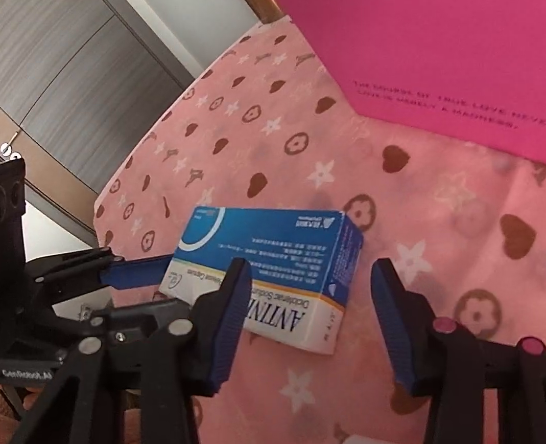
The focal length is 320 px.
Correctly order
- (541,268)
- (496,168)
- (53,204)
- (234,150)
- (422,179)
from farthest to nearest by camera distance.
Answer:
(53,204) > (234,150) > (422,179) > (496,168) > (541,268)

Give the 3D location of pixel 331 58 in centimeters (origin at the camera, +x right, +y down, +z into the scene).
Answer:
(3.1, -9.0, 15.5)

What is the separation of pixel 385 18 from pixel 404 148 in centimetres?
7.7

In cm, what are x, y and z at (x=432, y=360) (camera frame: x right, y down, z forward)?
(3.9, 3.6, 6.7)

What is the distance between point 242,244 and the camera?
0.513ft

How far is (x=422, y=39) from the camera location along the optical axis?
98 millimetres

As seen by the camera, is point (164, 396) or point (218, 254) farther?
point (218, 254)

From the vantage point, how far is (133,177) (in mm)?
355

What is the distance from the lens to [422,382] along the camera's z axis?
0.064 m

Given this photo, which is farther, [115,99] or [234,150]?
[115,99]

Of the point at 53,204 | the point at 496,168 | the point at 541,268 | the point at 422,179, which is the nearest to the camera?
the point at 541,268

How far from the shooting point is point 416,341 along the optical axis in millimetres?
72

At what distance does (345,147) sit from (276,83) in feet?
0.436

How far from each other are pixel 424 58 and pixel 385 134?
0.220 feet

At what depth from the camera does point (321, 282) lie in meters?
0.123

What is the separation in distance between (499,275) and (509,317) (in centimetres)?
1.8

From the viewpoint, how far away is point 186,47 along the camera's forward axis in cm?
120.4

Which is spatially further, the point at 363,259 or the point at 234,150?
the point at 234,150

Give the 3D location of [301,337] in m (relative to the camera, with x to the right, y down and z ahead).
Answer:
(0.010, 0.045, 0.117)

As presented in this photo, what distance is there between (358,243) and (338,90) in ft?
0.428

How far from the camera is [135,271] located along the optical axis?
191 mm

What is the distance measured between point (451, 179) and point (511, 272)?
5.6cm

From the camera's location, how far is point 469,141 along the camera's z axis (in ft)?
0.444
